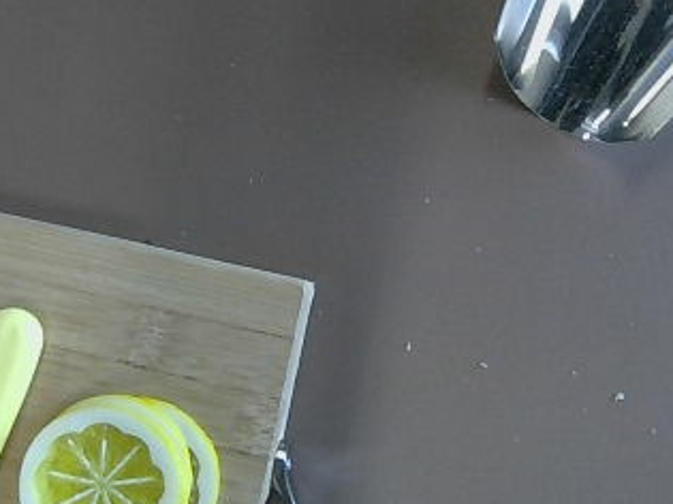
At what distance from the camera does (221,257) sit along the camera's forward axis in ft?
1.254

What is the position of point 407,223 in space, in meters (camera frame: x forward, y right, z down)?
(0.372, 0.027, -0.011)

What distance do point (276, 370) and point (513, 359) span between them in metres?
0.088

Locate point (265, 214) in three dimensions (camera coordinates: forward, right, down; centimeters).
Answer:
(37.9, -2.6, -1.4)

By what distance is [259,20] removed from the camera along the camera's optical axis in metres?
0.377

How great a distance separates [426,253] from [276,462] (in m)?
0.095

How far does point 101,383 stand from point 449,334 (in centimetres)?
12.9

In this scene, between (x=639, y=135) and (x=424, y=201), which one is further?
(x=424, y=201)

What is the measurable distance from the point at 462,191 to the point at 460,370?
6.8 cm

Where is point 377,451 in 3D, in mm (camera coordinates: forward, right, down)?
(377, 16, 75)

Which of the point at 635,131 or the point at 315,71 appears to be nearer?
the point at 635,131

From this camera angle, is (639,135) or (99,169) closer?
(639,135)

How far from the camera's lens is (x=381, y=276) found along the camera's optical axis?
14.73 inches

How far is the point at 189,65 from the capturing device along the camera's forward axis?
0.381 meters

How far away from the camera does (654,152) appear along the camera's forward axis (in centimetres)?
35.8

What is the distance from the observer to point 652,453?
1.189ft

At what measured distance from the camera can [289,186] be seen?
1.239 ft

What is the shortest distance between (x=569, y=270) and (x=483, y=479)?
8.5cm

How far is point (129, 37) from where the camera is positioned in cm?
38.4

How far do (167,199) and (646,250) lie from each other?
182mm

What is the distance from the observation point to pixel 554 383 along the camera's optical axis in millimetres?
366
